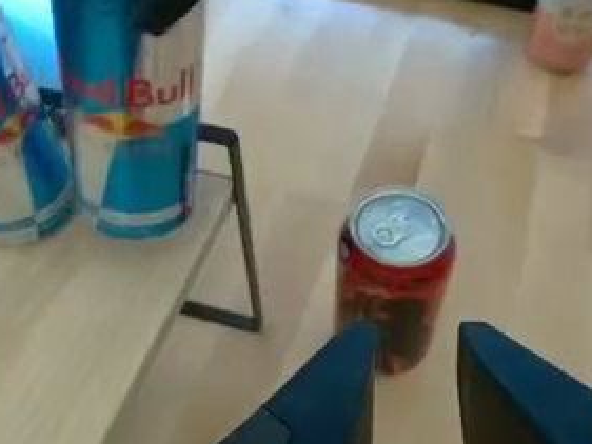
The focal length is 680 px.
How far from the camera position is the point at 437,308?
38.5cm

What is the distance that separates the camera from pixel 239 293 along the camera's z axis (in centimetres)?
48.9

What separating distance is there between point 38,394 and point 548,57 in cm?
53.7

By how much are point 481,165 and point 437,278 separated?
0.759 ft

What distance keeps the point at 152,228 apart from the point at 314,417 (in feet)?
0.810

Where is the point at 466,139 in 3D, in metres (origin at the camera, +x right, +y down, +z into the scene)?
(0.148, -0.071, 0.579)

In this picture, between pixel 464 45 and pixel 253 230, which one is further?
pixel 464 45

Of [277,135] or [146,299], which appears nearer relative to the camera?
[146,299]

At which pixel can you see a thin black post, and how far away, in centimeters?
(247, 245), 39.3 centimeters

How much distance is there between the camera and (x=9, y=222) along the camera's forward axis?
31.4 cm

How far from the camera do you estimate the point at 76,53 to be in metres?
0.236

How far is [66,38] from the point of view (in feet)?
0.772

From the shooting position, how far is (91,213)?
0.306 meters

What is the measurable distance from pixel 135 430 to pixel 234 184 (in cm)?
18.0

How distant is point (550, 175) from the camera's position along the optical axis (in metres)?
0.552

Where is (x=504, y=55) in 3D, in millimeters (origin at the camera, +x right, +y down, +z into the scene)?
(204, -162, 652)

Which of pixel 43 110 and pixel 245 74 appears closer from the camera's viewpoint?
pixel 43 110

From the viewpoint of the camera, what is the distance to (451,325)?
0.467m
